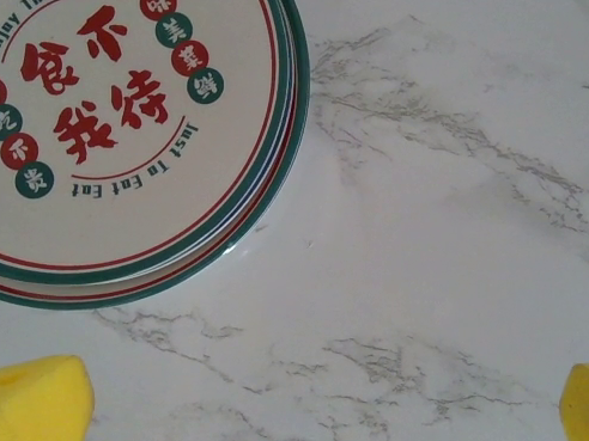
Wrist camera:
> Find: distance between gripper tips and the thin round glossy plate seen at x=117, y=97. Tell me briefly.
About 17.2 cm.
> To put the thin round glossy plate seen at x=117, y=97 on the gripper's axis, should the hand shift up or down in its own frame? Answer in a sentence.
Go up.
